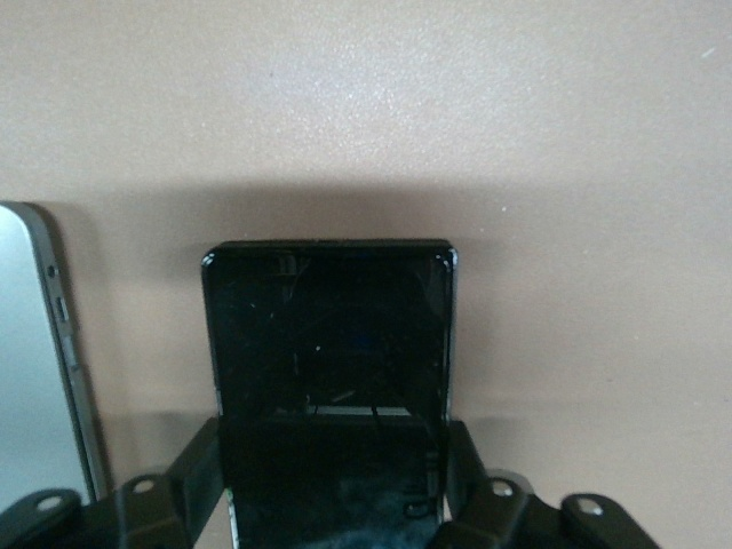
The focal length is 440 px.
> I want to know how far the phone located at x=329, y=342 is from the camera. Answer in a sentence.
The phone located at x=329, y=342 sits about 0.13m away.
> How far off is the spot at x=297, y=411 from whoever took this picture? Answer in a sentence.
The spot at x=297, y=411 sits about 0.14m away.
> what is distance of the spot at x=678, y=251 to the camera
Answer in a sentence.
It's roughly 0.13m from the lens.
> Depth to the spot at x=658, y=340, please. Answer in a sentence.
It's about 0.14m away.
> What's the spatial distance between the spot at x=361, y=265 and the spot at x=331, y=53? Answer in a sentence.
My estimate is 0.06m.
